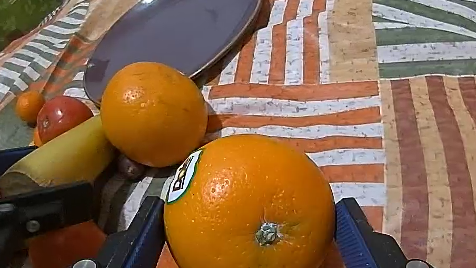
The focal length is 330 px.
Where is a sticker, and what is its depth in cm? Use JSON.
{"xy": [182, 178], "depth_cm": 10.4}
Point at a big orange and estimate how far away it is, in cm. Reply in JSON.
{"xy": [250, 207], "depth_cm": 9.5}
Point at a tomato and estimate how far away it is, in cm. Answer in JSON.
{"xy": [60, 114], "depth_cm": 21.2}
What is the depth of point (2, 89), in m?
0.38
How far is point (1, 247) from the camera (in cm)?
7.6
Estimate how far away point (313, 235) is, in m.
0.10
